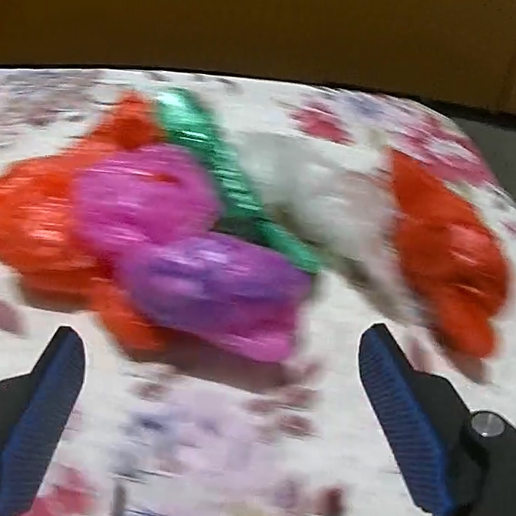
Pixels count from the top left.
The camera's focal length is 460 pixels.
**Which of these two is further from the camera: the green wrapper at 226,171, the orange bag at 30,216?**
the green wrapper

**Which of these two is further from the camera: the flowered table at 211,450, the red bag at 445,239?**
the red bag

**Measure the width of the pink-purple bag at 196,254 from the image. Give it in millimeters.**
around 43 millimeters

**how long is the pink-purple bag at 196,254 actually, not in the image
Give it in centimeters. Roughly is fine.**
around 8 centimeters

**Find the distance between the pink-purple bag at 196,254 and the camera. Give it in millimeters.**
around 187 millimeters

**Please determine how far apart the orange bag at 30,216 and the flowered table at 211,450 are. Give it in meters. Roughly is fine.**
around 0.14 meters

